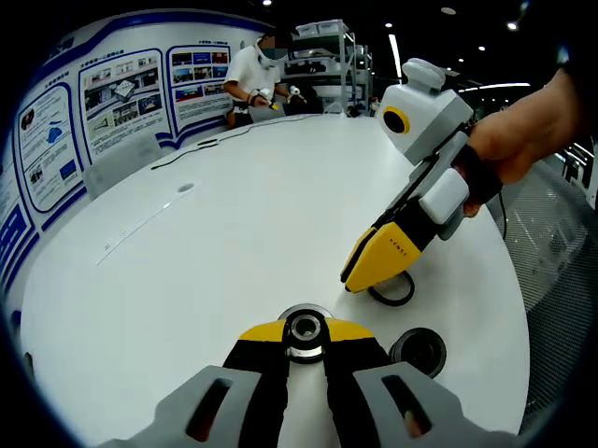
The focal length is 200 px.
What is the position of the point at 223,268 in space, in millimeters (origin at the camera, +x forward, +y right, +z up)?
(190, -82, -40)

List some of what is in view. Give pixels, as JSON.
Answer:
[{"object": "black rubber ring", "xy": [392, 302]}]

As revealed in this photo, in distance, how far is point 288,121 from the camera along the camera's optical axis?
3.685ft

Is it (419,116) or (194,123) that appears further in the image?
(194,123)

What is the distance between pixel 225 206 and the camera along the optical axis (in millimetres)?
290

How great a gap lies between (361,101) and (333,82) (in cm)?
111.5

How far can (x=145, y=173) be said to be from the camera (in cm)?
56.8

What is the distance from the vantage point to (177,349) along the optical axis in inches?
4.56

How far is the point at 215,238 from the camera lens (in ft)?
0.75

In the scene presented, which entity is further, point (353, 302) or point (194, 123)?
point (194, 123)

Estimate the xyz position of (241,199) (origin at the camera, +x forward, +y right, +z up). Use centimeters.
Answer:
(30.6, -9.9, 4.9)

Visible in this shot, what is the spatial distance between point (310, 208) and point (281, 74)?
269.1cm

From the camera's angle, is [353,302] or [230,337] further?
[353,302]

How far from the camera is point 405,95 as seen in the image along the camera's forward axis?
0.362 ft

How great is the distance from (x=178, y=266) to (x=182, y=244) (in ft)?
0.14

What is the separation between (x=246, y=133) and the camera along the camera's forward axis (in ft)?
2.91

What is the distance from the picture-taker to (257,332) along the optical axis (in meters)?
0.08

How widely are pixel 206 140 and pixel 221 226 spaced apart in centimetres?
85.1
